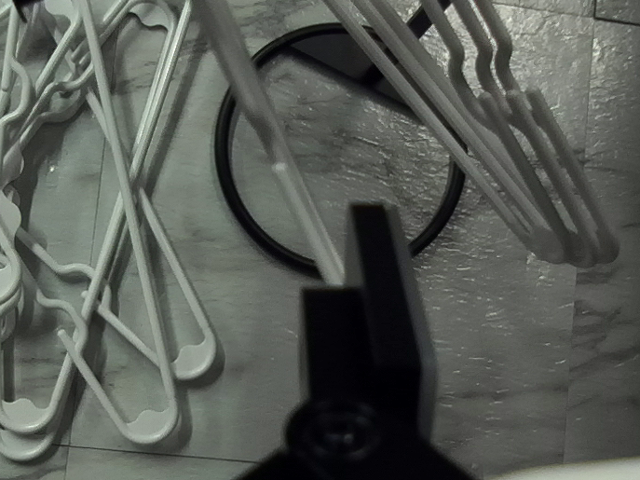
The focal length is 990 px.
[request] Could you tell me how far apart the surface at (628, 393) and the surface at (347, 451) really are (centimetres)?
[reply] 59.0 centimeters
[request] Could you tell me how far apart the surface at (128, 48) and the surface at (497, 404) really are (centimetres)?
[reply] 32.0 centimeters
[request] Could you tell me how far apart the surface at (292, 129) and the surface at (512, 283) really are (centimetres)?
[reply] 17.2 centimeters
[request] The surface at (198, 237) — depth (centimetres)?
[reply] 60.5 centimeters
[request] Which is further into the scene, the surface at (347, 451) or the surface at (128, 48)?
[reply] the surface at (128, 48)
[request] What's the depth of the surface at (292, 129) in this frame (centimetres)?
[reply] 62.3 centimeters
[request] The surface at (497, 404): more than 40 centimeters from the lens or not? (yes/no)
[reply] yes
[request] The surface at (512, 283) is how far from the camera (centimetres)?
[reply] 64.3 centimeters
